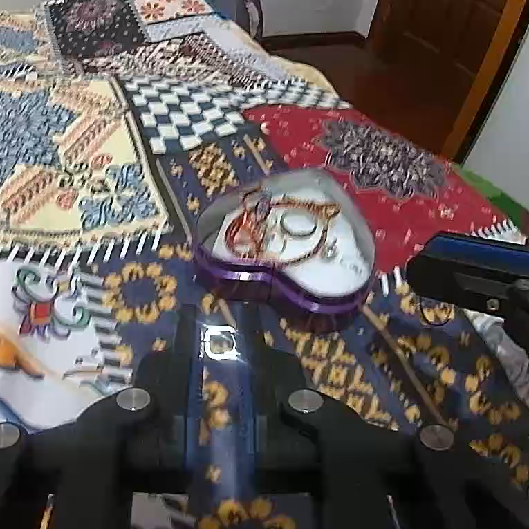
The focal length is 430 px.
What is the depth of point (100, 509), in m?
0.050
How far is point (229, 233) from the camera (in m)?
0.233
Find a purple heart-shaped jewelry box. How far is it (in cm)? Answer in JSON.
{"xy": [288, 241], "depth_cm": 23.7}
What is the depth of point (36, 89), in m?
0.341
